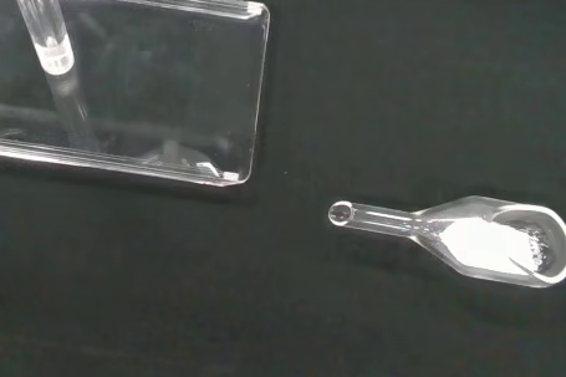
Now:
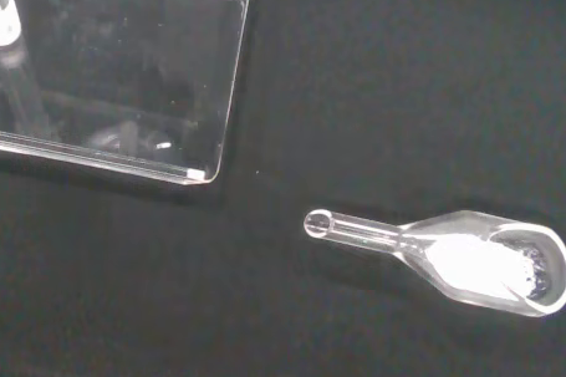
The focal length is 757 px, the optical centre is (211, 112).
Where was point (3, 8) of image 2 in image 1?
[59, 42]
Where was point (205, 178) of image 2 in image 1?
[240, 179]
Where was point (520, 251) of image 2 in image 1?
[526, 231]
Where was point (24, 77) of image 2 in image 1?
[76, 103]
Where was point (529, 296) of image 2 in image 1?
[536, 270]
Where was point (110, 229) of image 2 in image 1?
[158, 227]
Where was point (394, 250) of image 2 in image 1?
[410, 234]
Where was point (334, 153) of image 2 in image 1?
[352, 152]
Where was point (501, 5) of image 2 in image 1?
[497, 14]
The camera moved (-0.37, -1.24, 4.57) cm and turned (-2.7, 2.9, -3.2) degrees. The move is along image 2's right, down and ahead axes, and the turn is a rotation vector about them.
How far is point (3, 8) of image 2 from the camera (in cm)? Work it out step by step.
In image 1: (59, 42)
Lens distortion: small
Without the rotation = (59, 42) rotated by (2.7, -2.9, 3.2) degrees = (23, -5)
Disparity in x = 23 - 3 = 20 px
Pixels from centre = 23 - 211 = -188 px
Depth = (focal length · move right - pixels from centre · move ahead) / disparity = (757 · (-0.37) - (-188) · 4.57) / 20 = (-280.09 - (-859.16)) / 20 = 579.07 / 20 = 29.0 cm
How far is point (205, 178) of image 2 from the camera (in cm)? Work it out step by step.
In image 1: (240, 179)
Lens distortion: small
Without the rotation = (240, 179) rotated by (2.7, -2.9, 3.2) degrees = (199, 144)
Disparity in y = 144 - 178 = -34 px
Pixels from centre = 144 - 112 = 32 px
Depth = (focal length · move down - pixels from centre · move ahead) / disparity = (757 · (-1.24) - 32 · 4.57) / (-34) = (-938.68 - 146.24) / (-34) = -1084.92 / (-34) = 31.9 cm
